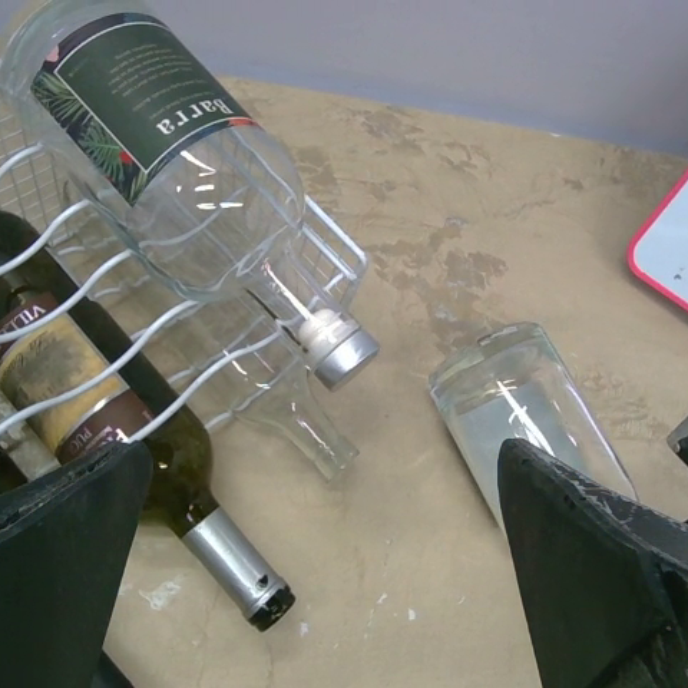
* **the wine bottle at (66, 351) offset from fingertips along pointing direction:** 14 cm
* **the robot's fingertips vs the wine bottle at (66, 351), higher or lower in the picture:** lower
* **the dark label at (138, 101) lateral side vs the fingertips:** left
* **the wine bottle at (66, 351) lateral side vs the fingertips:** left
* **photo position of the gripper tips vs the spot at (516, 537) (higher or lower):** higher
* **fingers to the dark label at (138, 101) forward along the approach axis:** 19 cm
